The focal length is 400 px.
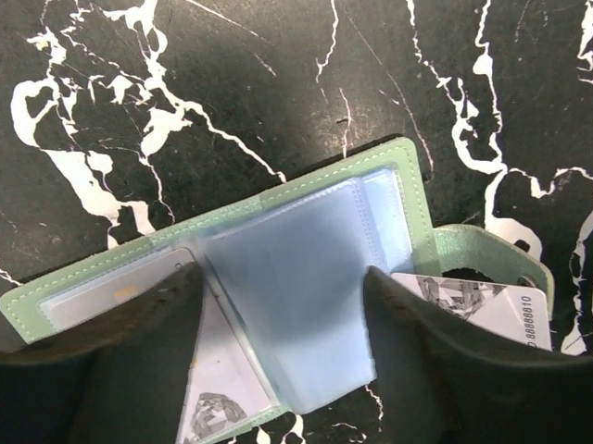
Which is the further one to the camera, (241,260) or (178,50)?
(241,260)

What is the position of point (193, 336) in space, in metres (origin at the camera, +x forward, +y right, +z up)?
(0.134, -0.035, -0.039)

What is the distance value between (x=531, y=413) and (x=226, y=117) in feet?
0.374

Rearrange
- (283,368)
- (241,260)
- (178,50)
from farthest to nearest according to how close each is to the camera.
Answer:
1. (283,368)
2. (241,260)
3. (178,50)

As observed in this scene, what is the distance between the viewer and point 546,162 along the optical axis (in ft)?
0.526

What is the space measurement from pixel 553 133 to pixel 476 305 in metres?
0.075

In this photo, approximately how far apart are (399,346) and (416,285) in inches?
2.37

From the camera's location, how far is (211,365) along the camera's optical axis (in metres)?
0.163

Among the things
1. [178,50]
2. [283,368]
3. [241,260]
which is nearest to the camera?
[178,50]

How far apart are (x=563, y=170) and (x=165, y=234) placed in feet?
0.522

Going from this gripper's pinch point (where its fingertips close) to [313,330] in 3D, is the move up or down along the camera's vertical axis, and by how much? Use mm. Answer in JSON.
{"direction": "down", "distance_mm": 25}

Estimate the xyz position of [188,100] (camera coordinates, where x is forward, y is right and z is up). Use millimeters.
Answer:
(128, -35, 39)

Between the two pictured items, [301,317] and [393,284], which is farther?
[301,317]

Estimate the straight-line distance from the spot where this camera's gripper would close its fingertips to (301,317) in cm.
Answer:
2.4

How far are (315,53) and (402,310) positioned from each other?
0.085 m

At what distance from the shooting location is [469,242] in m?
0.165

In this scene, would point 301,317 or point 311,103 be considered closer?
point 311,103

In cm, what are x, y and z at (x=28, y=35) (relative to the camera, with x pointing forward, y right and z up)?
(11.4, -7.8, 5.4)

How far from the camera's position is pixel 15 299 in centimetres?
14.1

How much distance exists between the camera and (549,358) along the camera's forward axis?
66mm

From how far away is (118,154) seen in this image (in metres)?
0.131

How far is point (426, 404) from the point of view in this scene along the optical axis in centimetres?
8.2

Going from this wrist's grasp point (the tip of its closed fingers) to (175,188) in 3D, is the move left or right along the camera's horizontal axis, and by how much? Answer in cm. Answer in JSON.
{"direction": "left", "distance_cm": 3.6}

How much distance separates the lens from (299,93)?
13.4cm

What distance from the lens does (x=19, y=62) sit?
11.6 centimetres

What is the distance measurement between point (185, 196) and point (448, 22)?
10.6cm

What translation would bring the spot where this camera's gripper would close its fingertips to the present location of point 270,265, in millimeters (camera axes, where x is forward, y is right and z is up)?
(1, -4, 3)
